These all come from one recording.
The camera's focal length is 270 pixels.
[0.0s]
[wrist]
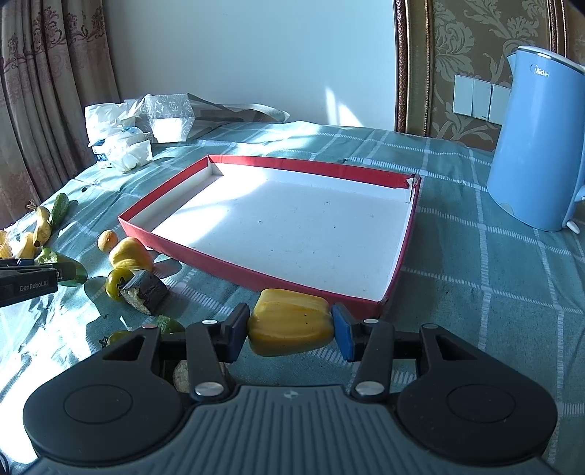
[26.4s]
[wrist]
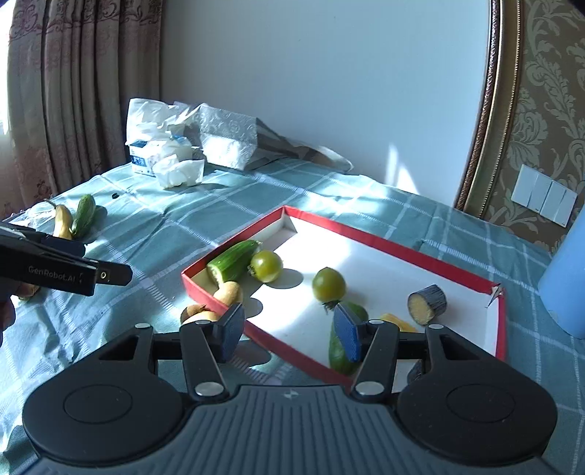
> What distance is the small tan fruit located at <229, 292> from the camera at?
250 mm
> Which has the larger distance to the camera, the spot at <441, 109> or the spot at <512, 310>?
the spot at <441, 109>
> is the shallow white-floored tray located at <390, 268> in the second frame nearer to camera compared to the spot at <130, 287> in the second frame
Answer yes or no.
no
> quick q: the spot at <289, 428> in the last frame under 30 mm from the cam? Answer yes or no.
no
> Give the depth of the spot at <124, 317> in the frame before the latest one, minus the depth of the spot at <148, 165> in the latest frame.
-308 mm
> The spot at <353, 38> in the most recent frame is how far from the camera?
561 mm
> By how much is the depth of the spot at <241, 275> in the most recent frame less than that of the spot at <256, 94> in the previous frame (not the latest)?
480 mm
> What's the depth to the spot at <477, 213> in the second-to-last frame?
286 mm
